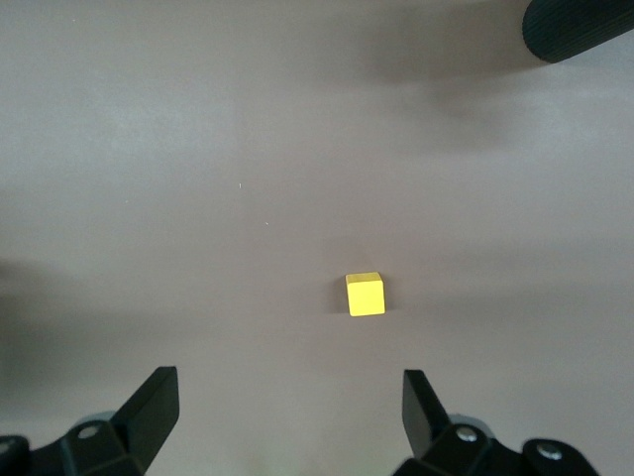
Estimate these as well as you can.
Prompt: how far do I still have to push forward to be even with the block
Use cm.
Response: 37.0 centimetres.

Prompt: hmm, the block... left of my hand or right?
Response: Right.

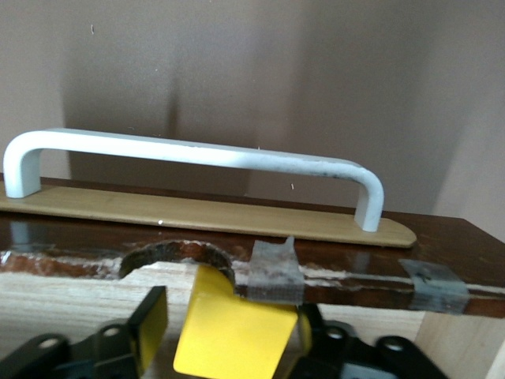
Prompt: hmm, the handle... left of my hand or right?
Response: Left.

